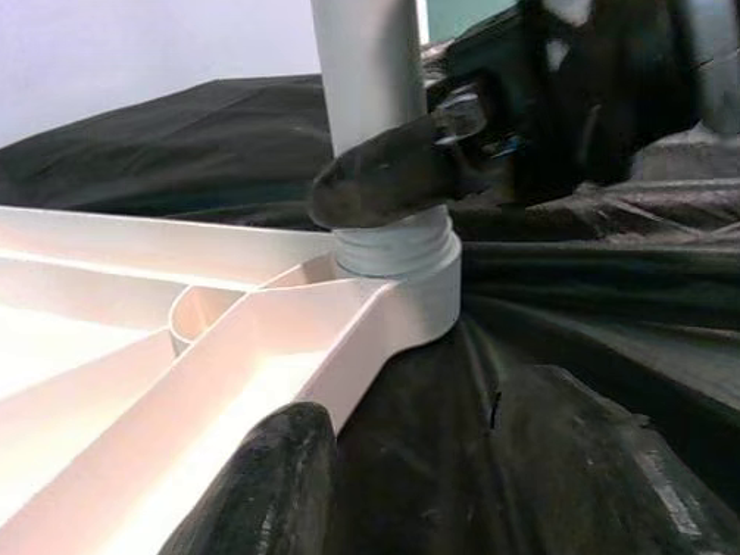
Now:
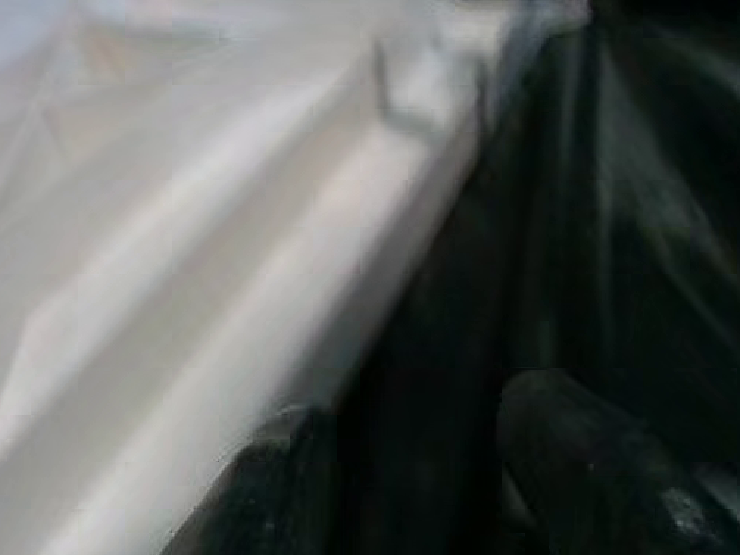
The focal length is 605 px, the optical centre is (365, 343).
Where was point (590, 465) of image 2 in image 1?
on the gripper
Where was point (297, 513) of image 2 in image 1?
on the gripper
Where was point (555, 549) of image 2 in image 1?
on the gripper
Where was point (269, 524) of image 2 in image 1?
on the gripper
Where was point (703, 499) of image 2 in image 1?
on the gripper
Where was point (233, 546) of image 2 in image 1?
on the gripper
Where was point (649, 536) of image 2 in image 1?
on the gripper
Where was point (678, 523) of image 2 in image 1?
on the gripper
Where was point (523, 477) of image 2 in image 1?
on the gripper
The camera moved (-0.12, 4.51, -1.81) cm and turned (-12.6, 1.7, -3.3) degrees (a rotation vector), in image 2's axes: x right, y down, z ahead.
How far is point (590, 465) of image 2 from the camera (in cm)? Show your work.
Same point in image 1: it moves with the camera, so can't triangulate
Estimated depth ≈ 7.1 cm
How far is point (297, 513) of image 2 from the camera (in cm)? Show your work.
Same point in image 1: it moves with the camera, so can't triangulate
Estimated depth ≈ 7.1 cm
